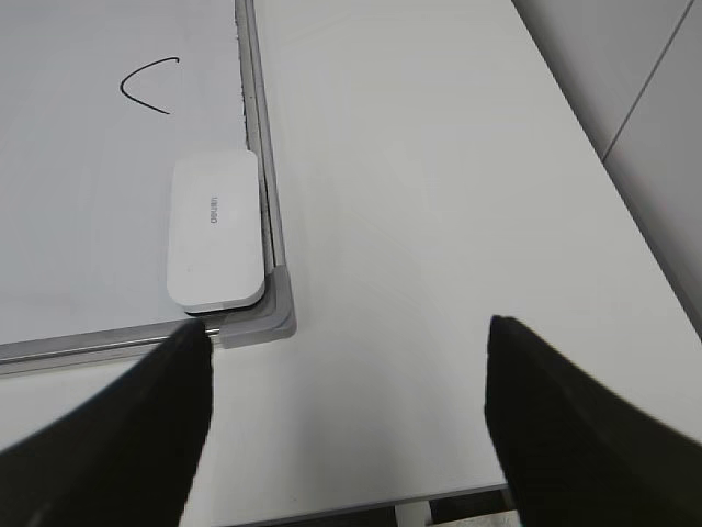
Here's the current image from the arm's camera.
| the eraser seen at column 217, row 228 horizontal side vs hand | left |
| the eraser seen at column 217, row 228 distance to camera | 361 millimetres |
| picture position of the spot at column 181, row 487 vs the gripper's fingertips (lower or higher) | lower |
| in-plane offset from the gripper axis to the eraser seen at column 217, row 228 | left: 83 millimetres, down: 67 millimetres |
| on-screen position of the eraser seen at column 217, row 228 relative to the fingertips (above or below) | above |
